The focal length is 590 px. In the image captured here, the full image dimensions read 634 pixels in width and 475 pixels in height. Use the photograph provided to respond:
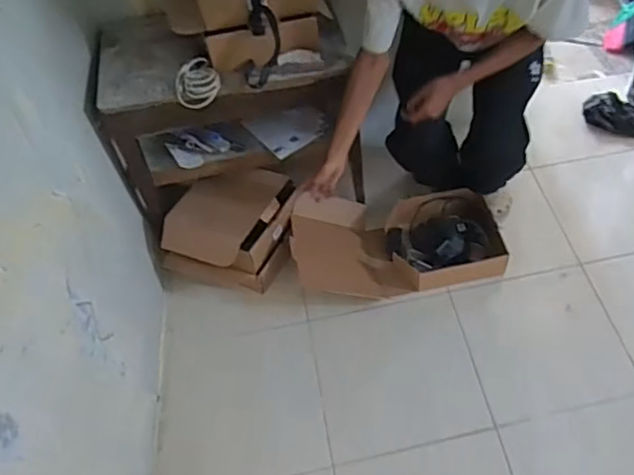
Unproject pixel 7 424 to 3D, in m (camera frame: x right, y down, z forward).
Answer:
(-0.418, 0.256, 0.864)

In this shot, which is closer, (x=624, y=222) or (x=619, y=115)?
(x=624, y=222)

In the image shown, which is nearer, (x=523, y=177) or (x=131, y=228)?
(x=131, y=228)

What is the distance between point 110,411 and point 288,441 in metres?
0.386

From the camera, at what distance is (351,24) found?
136.2 centimetres

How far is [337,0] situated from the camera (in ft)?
4.613

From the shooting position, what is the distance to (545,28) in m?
1.181

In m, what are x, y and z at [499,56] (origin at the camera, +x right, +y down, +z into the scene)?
(0.422, -0.417, 1.324)

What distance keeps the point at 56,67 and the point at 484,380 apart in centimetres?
113.2

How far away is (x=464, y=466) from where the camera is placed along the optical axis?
4.210 ft

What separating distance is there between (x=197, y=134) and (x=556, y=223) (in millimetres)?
1016

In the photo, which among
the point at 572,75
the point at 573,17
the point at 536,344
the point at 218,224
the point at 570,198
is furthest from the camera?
the point at 572,75

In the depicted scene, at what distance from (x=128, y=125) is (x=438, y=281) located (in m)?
0.839

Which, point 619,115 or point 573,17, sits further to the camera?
point 619,115

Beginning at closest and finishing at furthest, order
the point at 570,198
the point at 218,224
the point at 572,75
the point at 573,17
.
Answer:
the point at 573,17, the point at 218,224, the point at 570,198, the point at 572,75

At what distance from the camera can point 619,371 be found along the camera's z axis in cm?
132.7

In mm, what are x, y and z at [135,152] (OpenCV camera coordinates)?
(-422, -201, 1462)

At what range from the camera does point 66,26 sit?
4.381 feet

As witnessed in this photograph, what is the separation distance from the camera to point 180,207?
61.80 inches

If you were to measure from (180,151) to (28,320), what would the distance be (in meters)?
0.645

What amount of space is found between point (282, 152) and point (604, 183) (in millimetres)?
987

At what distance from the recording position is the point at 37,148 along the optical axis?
1.094 meters

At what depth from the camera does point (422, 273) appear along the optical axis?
1541mm
